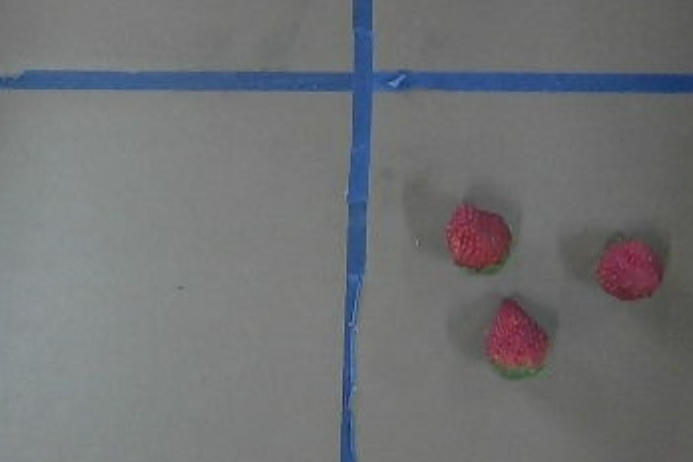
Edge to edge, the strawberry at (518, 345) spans 32 millimeters.
